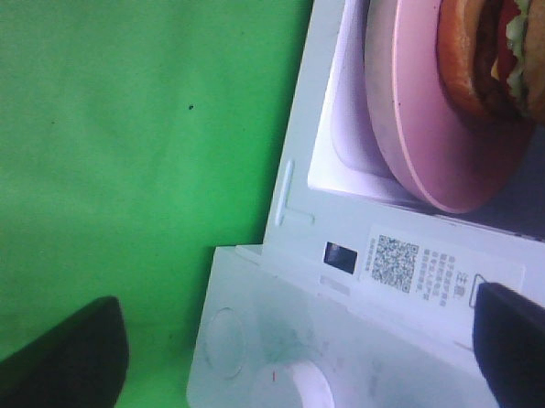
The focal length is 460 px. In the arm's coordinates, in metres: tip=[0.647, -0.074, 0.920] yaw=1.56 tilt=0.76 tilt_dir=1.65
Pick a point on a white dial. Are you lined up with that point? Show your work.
White dial: at (290, 403)
Going straight down, the gripper lands at: (87, 206)
Offset right in the picture ≈ 0.031 m
Offset up in the picture ≈ -0.064 m
Picture right, in the arm's axes = (cos(yaw), sin(yaw)) = (cos(1.56), sin(1.56)) = (0.011, 1.000)
Picture up, in the arm's axes = (-sin(yaw), cos(yaw)) = (-1.000, 0.011)
Move = offset right × picture right + offset up × picture up = 0.031 × (0.011, 1.000) + (-0.064) × (-1.000, 0.011) = (0.064, 0.030) m
Goal = tip + move = (0.647, -0.074) + (0.064, 0.030) = (0.711, -0.044) m
Distance to move = √(0.064² + 0.030²) = 0.071 m
Lined up (within 0.02 m)? 0.071 ≥ 0.02, so no
